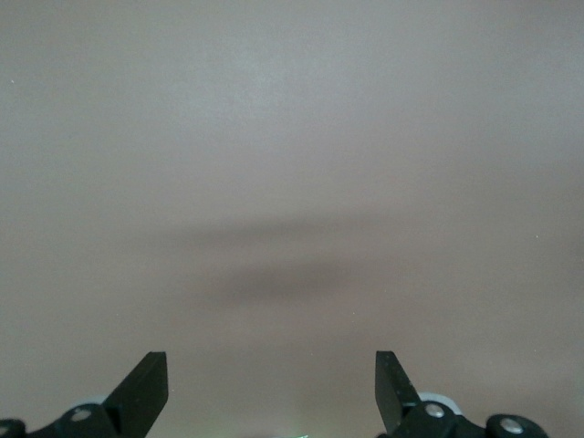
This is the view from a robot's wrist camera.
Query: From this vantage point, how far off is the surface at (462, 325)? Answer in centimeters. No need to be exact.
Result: 63 centimeters.
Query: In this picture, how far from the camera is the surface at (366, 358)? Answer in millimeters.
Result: 631 millimeters.
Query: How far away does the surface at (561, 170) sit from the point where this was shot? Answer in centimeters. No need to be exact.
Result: 58 centimeters.
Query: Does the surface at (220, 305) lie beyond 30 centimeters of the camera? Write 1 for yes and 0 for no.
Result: 1
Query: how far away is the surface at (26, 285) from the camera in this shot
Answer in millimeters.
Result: 555 millimeters.
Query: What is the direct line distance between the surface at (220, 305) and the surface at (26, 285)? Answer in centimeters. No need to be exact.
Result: 31 centimeters.
